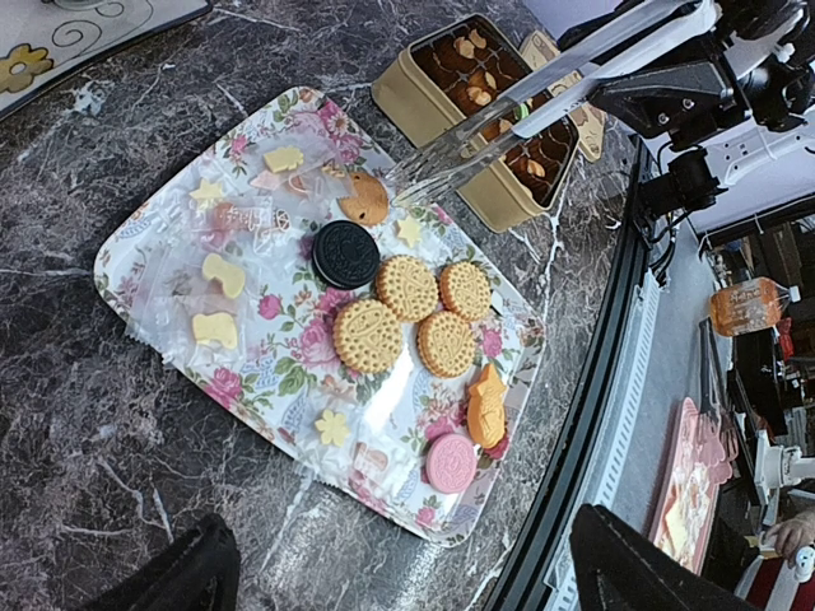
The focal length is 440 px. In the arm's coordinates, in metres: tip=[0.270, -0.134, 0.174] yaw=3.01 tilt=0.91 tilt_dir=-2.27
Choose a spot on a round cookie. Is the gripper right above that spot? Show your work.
Round cookie: at (405, 283)
Going straight down, the gripper lands at: (239, 479)
Gap right in the image ~ 0.102 m
Gap up in the image ~ 0.130 m
Image right, in the arm's axes = (cos(yaw), sin(yaw)) = (cos(3.01), sin(3.01)) = (-0.991, 0.131)
Image up, in the arm's axes = (-sin(yaw), cos(yaw)) = (-0.131, -0.991)
Move = gap right * image right + gap up * image up = 0.102 * (-0.991, 0.131) + 0.130 * (-0.131, -0.991) = (-0.118, -0.115) m
Target = tip + move = (0.270, -0.134) + (-0.118, -0.115) = (0.152, -0.249) m
Length of the move = sqrt((-0.118)**2 + (-0.115)**2) = 0.165 m
Lined up (within 0.02 m)? 0.165 >= 0.02, so no
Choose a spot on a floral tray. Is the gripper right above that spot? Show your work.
Floral tray: at (293, 365)
Going straight down, the gripper lands at: (239, 479)
Gap right in the image ~ 0.029 m
Gap up in the image ~ 0.067 m
Image right, in the arm's axes = (cos(yaw), sin(yaw)) = (cos(3.01), sin(3.01)) = (-0.991, 0.131)
Image up, in the arm's axes = (-sin(yaw), cos(yaw)) = (-0.131, -0.991)
Move = gap right * image right + gap up * image up = 0.029 * (-0.991, 0.131) + 0.067 * (-0.131, -0.991) = (-0.038, -0.063) m
Target = tip + move = (0.270, -0.134) + (-0.038, -0.063) = (0.232, -0.197) m
Length of the move = sqrt((-0.038)**2 + (-0.063)**2) = 0.074 m
Lined up (within 0.02 m)? 0.074 >= 0.02, so no
